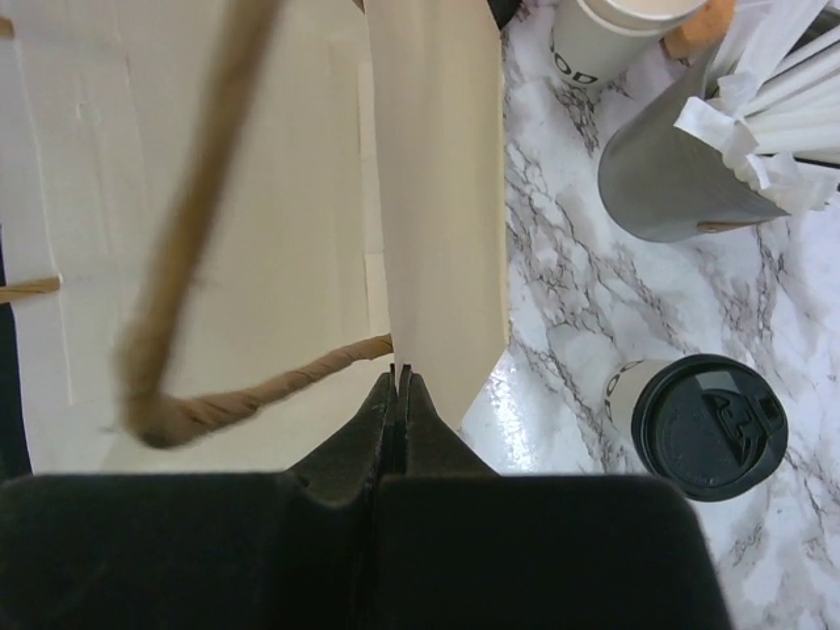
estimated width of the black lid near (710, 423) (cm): 8
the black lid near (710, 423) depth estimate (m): 0.31
